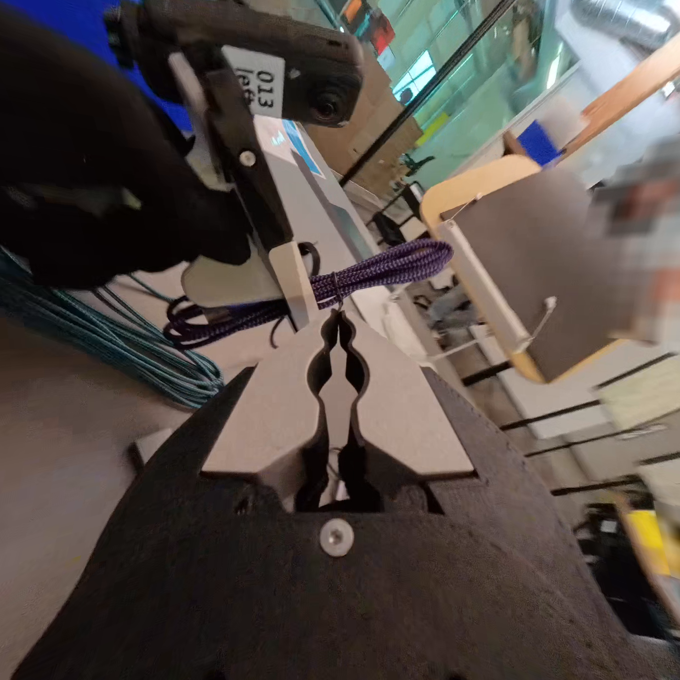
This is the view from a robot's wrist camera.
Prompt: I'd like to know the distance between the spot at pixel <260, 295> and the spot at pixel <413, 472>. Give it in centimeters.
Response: Around 11.3 cm, point to point.

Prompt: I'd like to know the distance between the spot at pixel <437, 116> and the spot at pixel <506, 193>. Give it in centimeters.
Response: Around 547.4 cm, point to point.

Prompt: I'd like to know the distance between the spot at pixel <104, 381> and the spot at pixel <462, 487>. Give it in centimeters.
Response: Around 20.3 cm, point to point.

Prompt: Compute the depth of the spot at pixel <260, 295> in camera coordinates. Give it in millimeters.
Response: The depth is 146 mm.

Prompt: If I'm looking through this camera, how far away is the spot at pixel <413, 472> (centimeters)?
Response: Somewhere near 6.4 cm.

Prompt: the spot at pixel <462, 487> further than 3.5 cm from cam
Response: yes

